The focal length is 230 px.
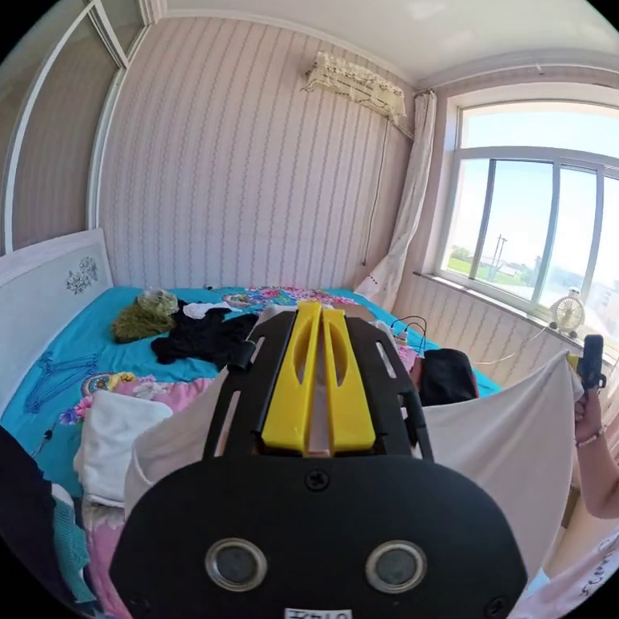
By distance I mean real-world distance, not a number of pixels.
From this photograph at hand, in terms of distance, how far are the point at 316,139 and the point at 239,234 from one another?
1154 mm

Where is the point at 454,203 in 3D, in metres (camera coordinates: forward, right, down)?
(1.946, 1.535, -1.132)

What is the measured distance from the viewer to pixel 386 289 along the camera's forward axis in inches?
94.86

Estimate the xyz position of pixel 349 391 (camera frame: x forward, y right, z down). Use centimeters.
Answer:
(7.5, 1.4, 2.9)

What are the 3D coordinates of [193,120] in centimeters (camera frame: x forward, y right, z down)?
(134.2, -99.6, -155.3)

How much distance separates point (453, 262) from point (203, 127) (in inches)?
107.81

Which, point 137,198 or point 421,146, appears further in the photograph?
point 421,146

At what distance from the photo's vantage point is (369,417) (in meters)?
0.067

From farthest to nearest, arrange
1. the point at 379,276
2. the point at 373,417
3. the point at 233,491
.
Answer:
the point at 379,276, the point at 373,417, the point at 233,491

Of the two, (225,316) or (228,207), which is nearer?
(225,316)

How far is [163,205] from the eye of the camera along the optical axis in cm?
155.5

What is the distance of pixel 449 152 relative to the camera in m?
1.774

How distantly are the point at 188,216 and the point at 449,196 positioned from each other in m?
2.601

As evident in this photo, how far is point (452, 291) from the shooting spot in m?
1.924

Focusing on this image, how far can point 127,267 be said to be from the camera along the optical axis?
1.600m

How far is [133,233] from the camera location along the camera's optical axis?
152.8 centimetres

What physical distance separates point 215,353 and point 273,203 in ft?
4.815

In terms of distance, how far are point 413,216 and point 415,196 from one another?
0.787ft

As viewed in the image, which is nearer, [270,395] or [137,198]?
[270,395]

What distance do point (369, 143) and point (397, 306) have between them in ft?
6.140

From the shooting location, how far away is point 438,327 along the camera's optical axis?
2.069 m

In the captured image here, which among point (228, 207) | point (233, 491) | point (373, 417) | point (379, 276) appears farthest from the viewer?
point (379, 276)

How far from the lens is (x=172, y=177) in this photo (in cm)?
148.9
